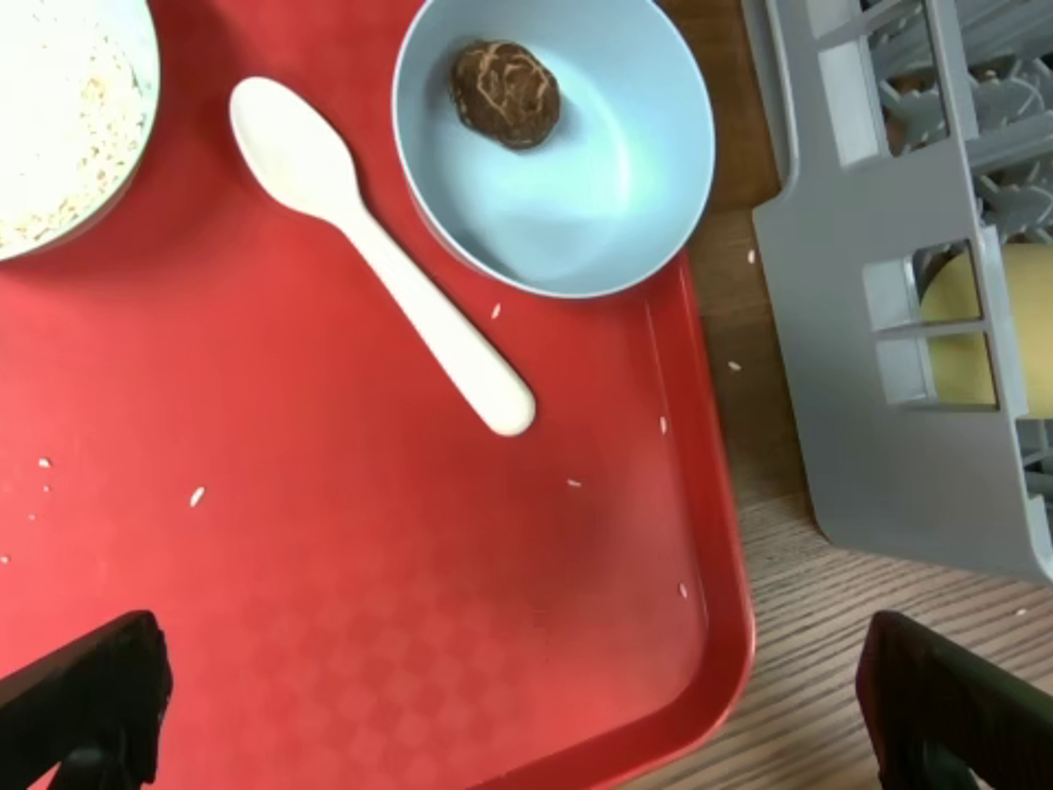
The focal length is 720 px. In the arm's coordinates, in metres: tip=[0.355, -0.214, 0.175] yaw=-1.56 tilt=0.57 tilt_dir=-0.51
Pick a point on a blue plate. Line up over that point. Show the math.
Blue plate: at (569, 216)
Where the gripper would land: (368, 500)
Error right in the picture: about 0.078 m
Error up in the picture: about 0.114 m
Picture right, in the arm's axes = (cos(yaw), sin(yaw)) = (cos(-1.56), sin(-1.56)) = (0.011, -1.000)
Picture up, in the arm's axes = (-sin(yaw), cos(yaw)) = (1.000, 0.011)
Move = error right * picture right + error up * picture up = 0.078 * (0.011, -1.000) + 0.114 * (1.000, 0.011) = (0.115, -0.077) m
Target = tip + move = (0.355, -0.214) + (0.115, -0.077) = (0.470, -0.291) m
Length of the move = sqrt(0.115^2 + (-0.077)^2) = 0.138 m
Lined up before the move (within 0.02 m)? 0.138 >= 0.02, so no
